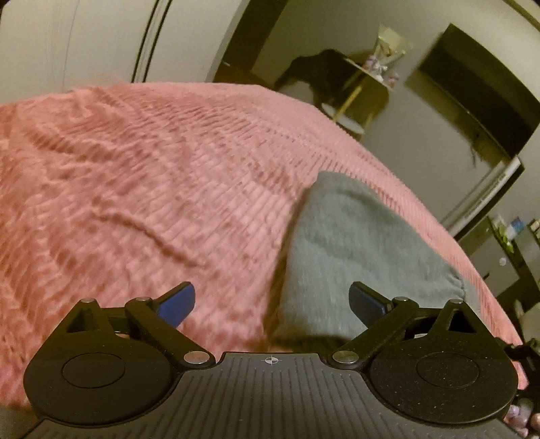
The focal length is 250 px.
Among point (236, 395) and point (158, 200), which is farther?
point (158, 200)

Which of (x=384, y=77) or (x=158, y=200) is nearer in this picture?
(x=158, y=200)

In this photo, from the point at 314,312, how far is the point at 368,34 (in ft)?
7.216

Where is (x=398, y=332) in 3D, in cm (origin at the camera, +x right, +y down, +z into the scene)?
(4.2, 3.6, 7.2)

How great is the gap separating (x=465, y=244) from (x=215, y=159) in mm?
1772

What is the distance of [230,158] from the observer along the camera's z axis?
13.96 inches

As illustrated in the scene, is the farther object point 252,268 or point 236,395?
point 252,268

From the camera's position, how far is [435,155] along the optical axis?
1.555 meters

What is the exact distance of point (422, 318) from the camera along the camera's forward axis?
0.261 ft

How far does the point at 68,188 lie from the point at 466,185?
2.103 metres

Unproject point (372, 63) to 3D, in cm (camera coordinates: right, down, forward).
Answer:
(64.1, -102.4, 128.8)

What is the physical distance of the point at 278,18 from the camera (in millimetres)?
1902

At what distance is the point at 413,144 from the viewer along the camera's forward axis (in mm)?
1634

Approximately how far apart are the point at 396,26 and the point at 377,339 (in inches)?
87.53

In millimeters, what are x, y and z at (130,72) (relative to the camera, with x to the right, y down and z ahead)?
(-672, -717, 893)

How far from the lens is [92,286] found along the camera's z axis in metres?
0.165

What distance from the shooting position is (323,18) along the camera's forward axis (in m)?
1.658

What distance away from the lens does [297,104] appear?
2.192 ft

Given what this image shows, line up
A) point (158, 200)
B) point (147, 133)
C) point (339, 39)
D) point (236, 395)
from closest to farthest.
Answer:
point (236, 395) → point (158, 200) → point (147, 133) → point (339, 39)

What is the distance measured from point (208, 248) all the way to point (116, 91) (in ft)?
1.165

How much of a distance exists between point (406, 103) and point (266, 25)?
156.6 cm

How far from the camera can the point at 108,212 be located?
21.0cm

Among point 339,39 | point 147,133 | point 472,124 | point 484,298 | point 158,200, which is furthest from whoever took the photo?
point 339,39
